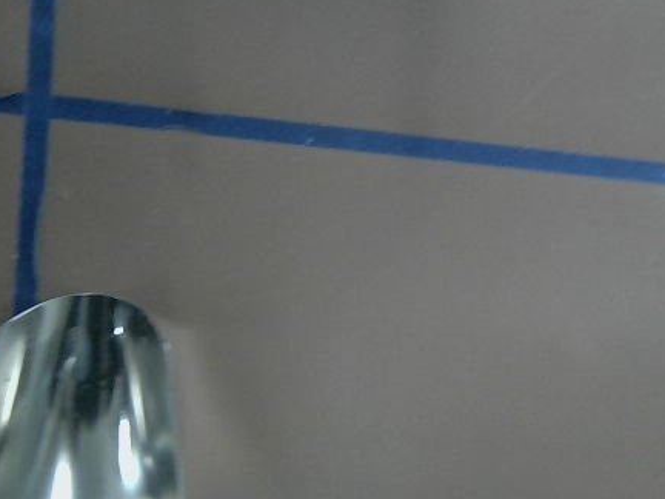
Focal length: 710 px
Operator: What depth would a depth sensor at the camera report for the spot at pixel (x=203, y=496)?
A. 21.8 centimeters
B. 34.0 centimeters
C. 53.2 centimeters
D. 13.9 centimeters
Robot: B
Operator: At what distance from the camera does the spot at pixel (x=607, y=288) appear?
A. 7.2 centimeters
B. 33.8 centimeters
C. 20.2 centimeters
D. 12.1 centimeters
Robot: B
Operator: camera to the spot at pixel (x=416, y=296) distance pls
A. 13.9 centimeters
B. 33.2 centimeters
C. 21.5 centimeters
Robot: B
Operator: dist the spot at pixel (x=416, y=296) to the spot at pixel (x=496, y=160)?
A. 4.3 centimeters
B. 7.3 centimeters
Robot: B
